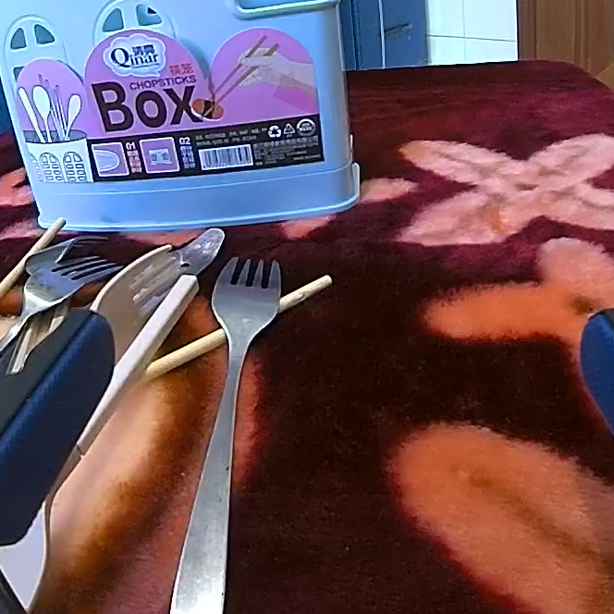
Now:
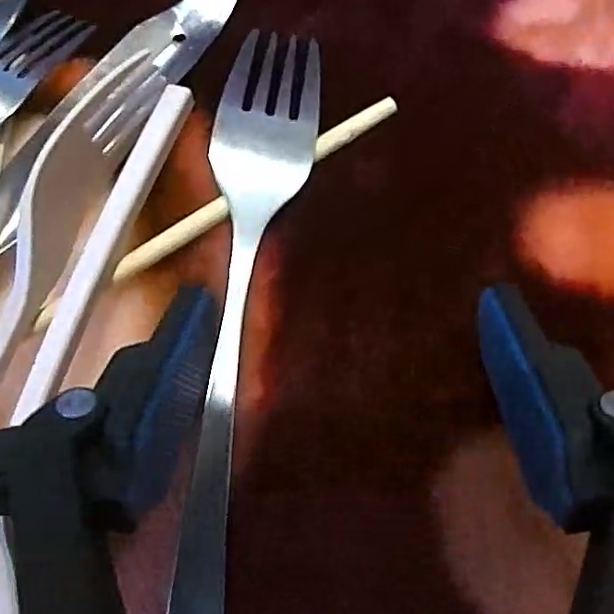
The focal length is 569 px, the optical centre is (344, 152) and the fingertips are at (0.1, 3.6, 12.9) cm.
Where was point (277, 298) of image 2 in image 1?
[261, 378]
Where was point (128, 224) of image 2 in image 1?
[154, 347]
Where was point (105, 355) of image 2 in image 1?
[135, 422]
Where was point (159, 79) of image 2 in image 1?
[174, 271]
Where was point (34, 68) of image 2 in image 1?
[81, 278]
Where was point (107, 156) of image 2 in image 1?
[139, 312]
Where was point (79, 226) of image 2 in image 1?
[118, 351]
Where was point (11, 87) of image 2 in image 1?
[66, 284]
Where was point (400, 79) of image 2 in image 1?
[334, 269]
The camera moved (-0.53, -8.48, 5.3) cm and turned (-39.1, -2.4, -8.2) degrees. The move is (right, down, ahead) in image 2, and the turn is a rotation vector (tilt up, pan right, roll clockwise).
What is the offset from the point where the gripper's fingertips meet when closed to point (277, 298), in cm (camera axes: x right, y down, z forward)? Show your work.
In image 1: (261, 378)
Lens distortion: large, but it mostly cancels out here
Corrected for the turn = (261, 378) rotated by (39.1, 2.4, 8.2) degrees = (285, -38)
Parallax in y = -38 - 298 = -336 px
Pixels from centre = -38 - 152 = -190 px
Depth = (focal length · move down - pixels from centre · move ahead) / parallax = (569 · (-8.48) - (-190) · 5.3) / (-336) = (-4825.12 - (-1007)) / (-336) = -3818.12 / (-336) = 11.4 cm
Right of the camera = (x - centre x) · depth / focal length = (277 - 344) · 11.4 / 569 = -1.3 cm
Down from the camera = (y - centre y) · depth / focal length = (298 - 152) · 11.4 / 569 = 2.9 cm
Offset = (right, down, depth) - fingertips = (-1.3, 2.9, 11.4) - (0.1, 3.6, 12.9) = (-1.4, -0.7, -1.5) cm
Between the fingers? yes
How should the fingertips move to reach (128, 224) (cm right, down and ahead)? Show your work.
In image 1: (154, 347)
Lens distortion: large, but it mostly cancels out here
Corrected for the turn = (154, 347) rotated by (39.1, 2.4, 8.2) degrees = (180, -85)
Parallax in y = -85 - 224 = -309 px
Pixels from centre = -85 - 152 = -237 px
Depth = (focal length · move down - pixels from centre · move ahead) / parallax = (569 · (-8.48) - (-237) · 5.3) / (-309) = (-4825.12 - (-1256.1)) / (-309) = -3569.02 / (-309) = 11.6 cm
Right of the camera ≈ -4.7 cm
Down from the camera ≈ 1.6 cm
Offset = (right, down, depth) - fingertips = (-4.7, 1.6, 11.6) - (0.1, 3.6, 12.9) = (-4.8, -2.0, -1.3) cm
Between the fingers? no
